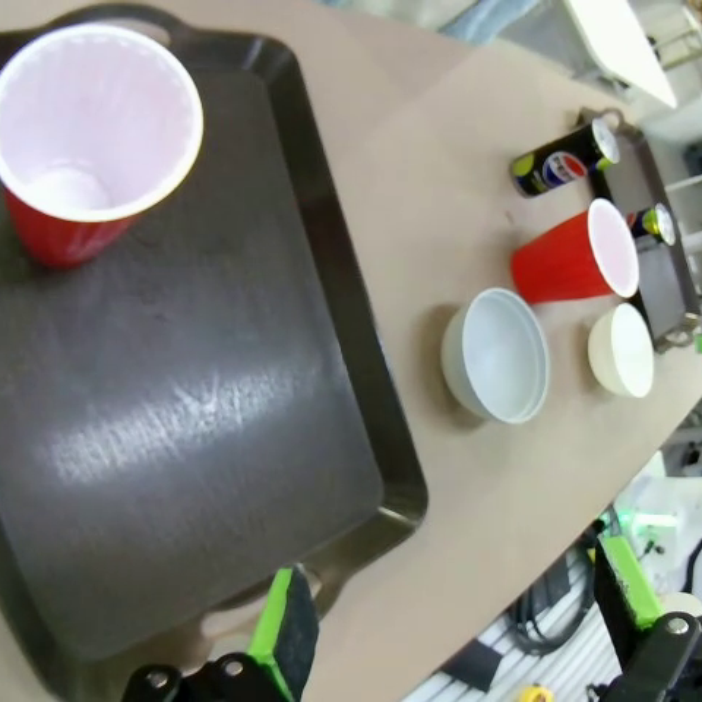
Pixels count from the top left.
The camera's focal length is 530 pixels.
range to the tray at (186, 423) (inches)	11.7
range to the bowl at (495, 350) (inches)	18.6
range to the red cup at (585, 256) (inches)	17.7
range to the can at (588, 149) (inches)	20.0
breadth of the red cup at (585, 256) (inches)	3.0
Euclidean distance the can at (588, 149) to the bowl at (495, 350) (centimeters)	24.0
